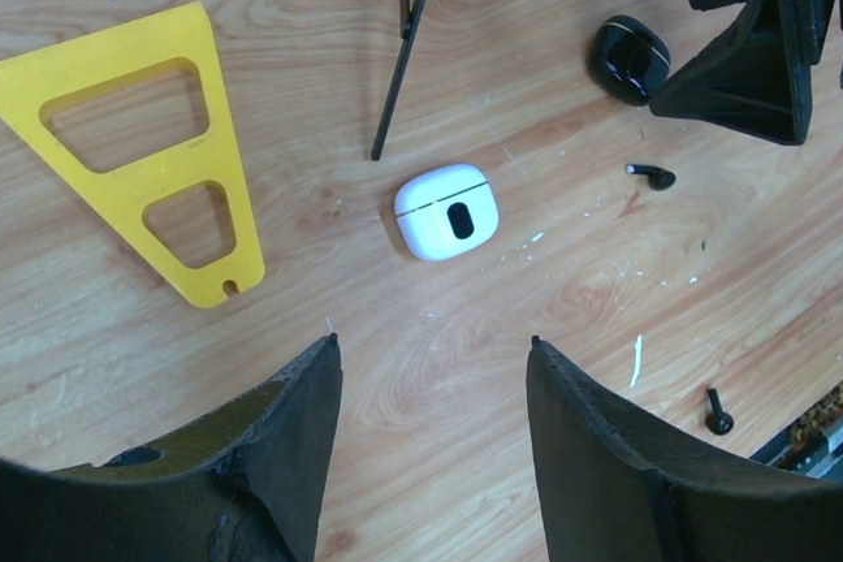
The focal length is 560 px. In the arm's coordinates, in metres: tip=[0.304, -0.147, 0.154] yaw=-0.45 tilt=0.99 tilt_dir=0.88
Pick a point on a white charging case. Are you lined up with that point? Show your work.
White charging case: pixel (446, 210)
Spot straight below the gripper: (333, 332)
Gap right in the image ≈ 0.051 m
Gap up in the image ≈ 0.062 m
Image right, in the arm's axes = (cos(yaw), sin(yaw)) = (cos(-0.45), sin(-0.45)) = (0.900, -0.435)
Image up, in the arm's axes = (-sin(yaw), cos(yaw)) = (0.435, 0.900)
Move = gap right × image right + gap up × image up = 0.051 × (0.900, -0.435) + 0.062 × (0.435, 0.900) = (0.073, 0.034) m
New position = tip + move = (0.304, -0.147) + (0.073, 0.034) = (0.377, -0.113) m
Length of the move = √(0.073² + 0.034²) = 0.081 m
Lined up (within 0.02 m)? 0.081 ≥ 0.02, so no
